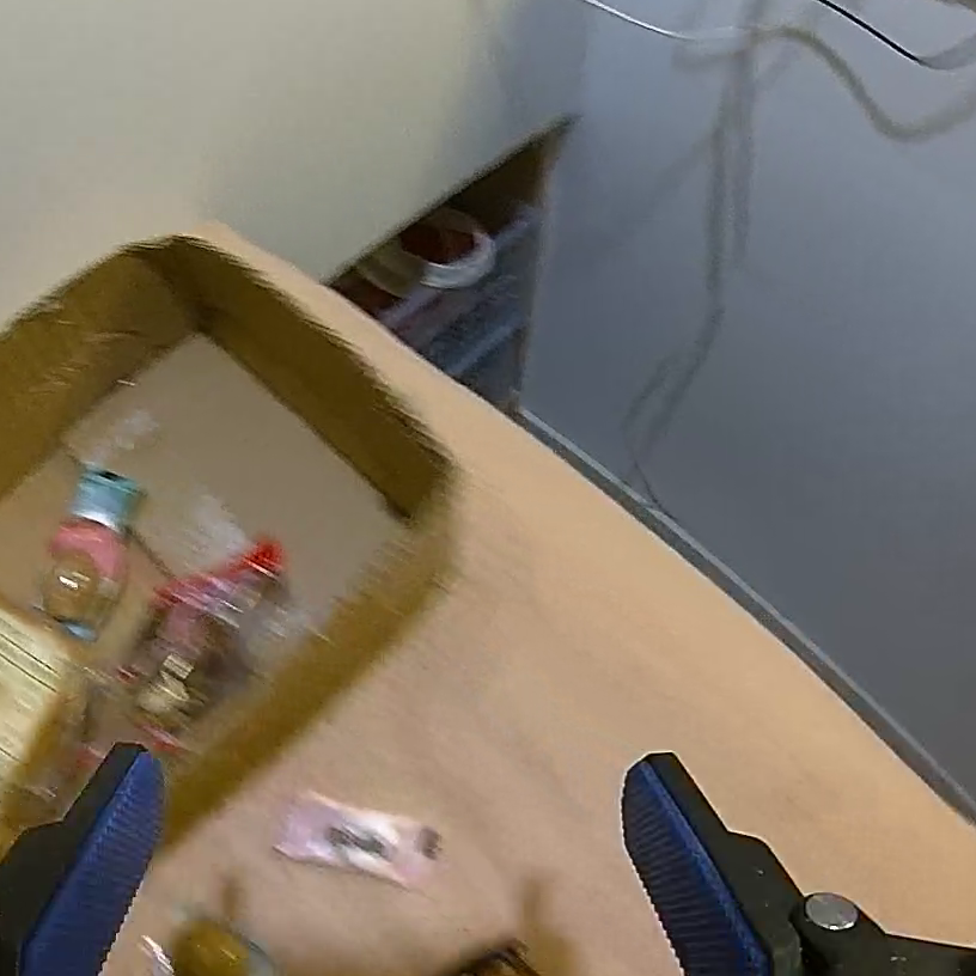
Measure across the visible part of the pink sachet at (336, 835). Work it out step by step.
Actual size ~ 5.0 cm
Endpoints: (281, 822), (435, 859)
Size in the image = sqrt((435 - 281)**2 + (859 - 822)**2) = 158 px
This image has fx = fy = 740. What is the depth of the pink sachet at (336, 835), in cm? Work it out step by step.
Distance = focal length * actual size / size in the image = 740 * 5.0 / 158 = 23.4 cm
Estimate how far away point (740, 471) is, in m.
0.73
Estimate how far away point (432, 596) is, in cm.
25.1
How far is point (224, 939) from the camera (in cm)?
20.7
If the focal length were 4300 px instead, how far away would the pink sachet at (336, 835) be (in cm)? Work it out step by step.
Distance = focal length * actual size / size in the image = 4300 * 5.0 / 158 = 136.1 cm
